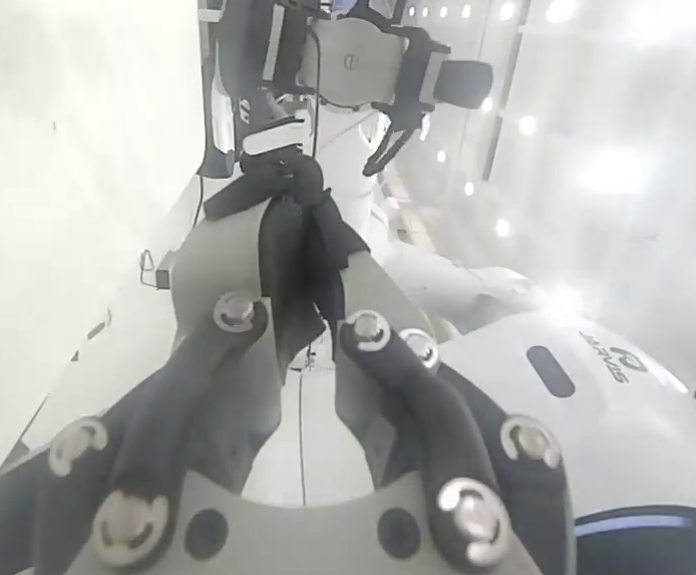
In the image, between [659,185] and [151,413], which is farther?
[659,185]

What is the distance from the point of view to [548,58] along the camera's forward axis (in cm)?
507.3

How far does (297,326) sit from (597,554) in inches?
16.62

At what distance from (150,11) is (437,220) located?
21.358 feet

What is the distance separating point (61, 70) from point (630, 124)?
524.2 centimetres

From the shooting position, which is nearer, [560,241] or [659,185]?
[659,185]

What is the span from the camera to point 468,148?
6.248 m

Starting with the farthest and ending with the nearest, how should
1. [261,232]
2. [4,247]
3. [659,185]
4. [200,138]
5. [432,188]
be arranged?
[432,188], [659,185], [200,138], [4,247], [261,232]

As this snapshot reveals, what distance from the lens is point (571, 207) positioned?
16.702 ft

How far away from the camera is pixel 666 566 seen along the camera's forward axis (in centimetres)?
41.8

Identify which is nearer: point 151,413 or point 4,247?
point 151,413

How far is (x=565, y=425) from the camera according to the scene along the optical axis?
445 mm

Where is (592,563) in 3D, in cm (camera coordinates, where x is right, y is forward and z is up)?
(19.6, 43.0, -21.7)

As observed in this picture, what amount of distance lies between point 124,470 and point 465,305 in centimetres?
62.2

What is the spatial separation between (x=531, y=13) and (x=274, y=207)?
648.2 cm

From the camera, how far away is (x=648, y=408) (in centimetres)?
45.7

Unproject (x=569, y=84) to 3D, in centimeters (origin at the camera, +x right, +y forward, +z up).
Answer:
(244.9, 489.3, 231.6)

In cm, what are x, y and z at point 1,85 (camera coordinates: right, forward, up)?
(-24.7, 27.9, 14.4)

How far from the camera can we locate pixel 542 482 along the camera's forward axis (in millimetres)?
77

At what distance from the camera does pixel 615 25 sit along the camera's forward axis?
14.309ft

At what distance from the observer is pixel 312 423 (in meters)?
0.471

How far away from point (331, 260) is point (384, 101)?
17.7 centimetres

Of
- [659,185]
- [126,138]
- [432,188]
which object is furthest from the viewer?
[432,188]
